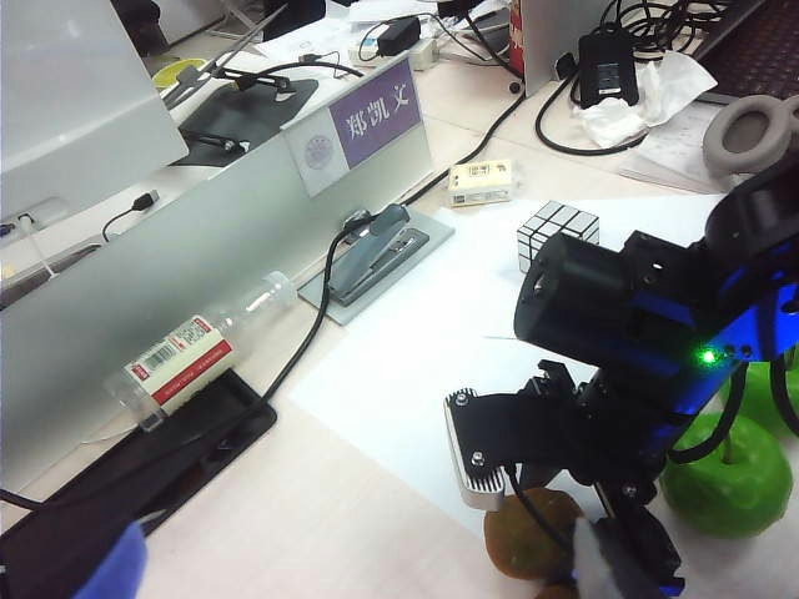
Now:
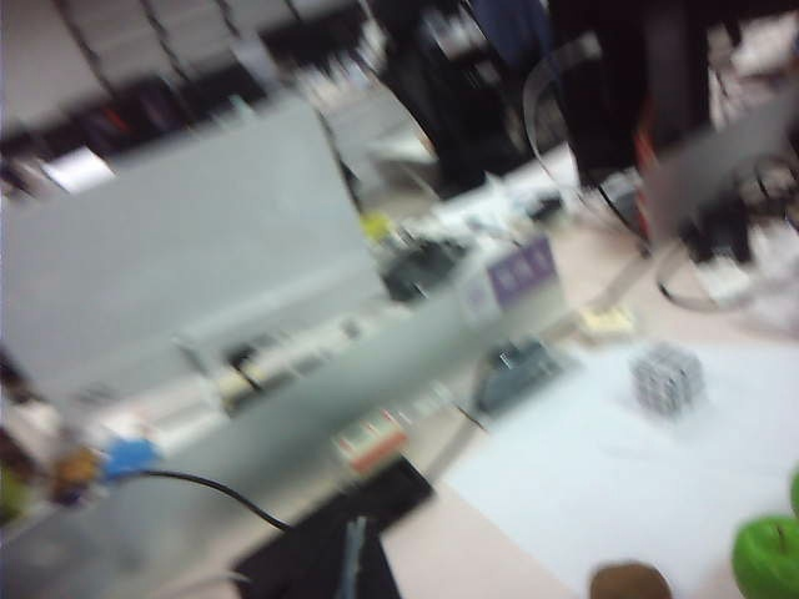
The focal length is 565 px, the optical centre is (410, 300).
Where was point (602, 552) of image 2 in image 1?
hidden
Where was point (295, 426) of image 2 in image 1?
[59, 349]
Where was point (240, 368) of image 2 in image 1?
out of view
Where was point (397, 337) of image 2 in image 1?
[205, 210]
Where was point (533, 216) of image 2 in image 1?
[388, 45]
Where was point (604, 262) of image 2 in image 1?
[473, 106]
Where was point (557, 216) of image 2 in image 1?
[415, 50]
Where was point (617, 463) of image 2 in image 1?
[504, 354]
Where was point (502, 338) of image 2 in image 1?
[354, 205]
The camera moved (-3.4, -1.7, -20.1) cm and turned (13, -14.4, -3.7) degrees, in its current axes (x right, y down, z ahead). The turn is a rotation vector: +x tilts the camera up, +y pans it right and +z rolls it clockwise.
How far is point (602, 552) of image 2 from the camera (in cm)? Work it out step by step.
Match in image 1: hidden, so can't triangulate
Depth by eye ≈ 58.7 cm
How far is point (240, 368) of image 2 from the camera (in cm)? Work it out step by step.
Match in image 1: out of view, so can't triangulate
Depth by eye ≈ 85.6 cm
